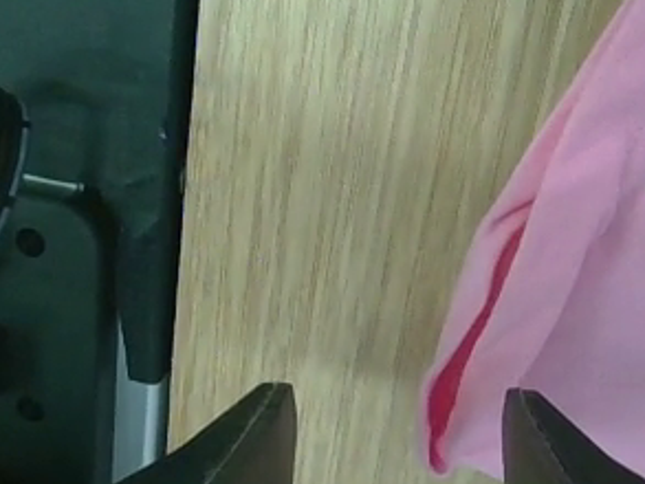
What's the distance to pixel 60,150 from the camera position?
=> Approximately 18.4 cm.
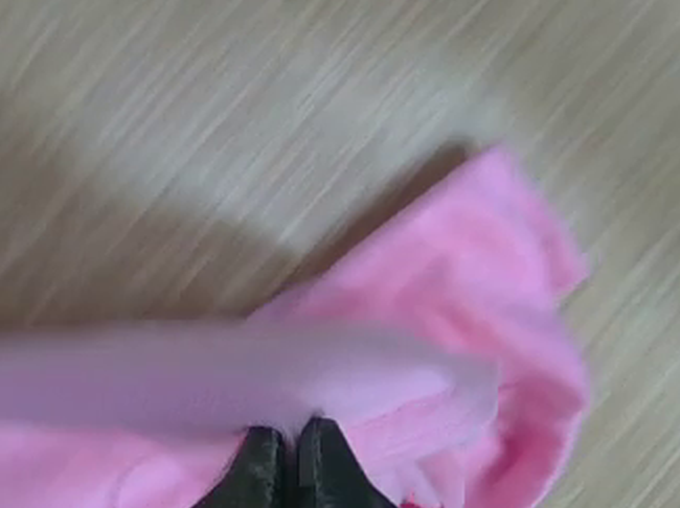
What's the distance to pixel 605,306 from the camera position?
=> Approximately 36.1 cm.
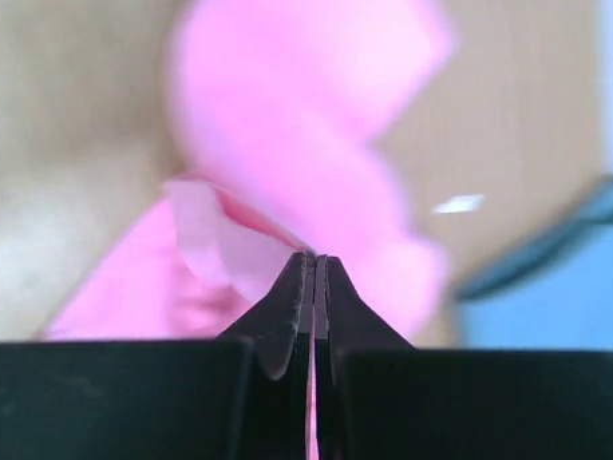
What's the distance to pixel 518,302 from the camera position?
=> Approximately 41.1 cm.
